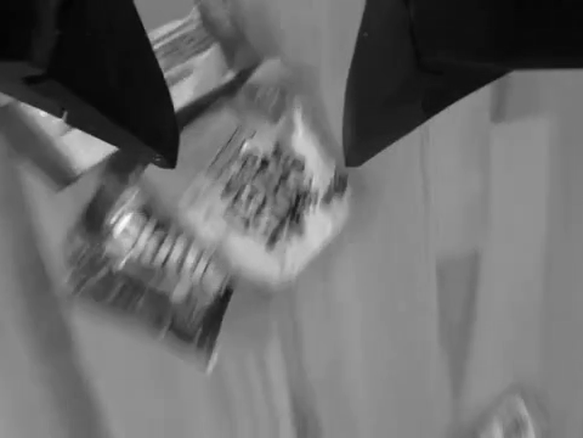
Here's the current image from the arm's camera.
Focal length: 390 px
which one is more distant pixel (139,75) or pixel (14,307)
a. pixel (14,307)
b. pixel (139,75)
a. pixel (14,307)
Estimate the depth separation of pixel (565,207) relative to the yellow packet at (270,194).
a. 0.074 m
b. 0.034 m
a. 0.074 m
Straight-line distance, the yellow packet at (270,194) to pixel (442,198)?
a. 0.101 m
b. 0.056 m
a. 0.101 m
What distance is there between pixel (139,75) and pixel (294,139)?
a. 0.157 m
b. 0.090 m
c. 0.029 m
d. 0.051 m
b. 0.090 m
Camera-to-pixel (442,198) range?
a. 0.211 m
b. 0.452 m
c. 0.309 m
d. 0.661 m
a. 0.211 m
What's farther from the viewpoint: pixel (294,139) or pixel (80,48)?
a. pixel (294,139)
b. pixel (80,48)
a. pixel (294,139)
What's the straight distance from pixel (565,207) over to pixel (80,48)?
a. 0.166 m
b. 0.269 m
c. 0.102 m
b. 0.269 m
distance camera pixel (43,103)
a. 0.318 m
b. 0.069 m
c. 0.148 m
b. 0.069 m
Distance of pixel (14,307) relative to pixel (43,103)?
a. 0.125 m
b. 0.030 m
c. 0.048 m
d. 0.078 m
a. 0.125 m
